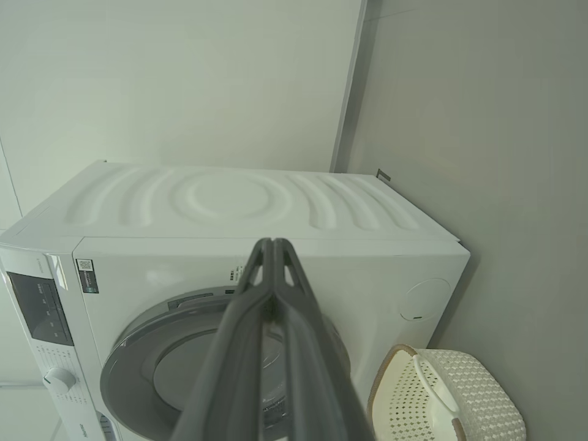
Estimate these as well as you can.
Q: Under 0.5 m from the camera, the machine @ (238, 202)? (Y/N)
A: N
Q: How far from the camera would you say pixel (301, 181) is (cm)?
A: around 88.6 cm
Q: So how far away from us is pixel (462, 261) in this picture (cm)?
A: around 58.5 cm
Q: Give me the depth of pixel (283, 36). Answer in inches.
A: around 36.6 in
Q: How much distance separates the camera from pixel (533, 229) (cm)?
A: around 49.9 cm
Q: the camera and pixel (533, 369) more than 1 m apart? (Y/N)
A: N
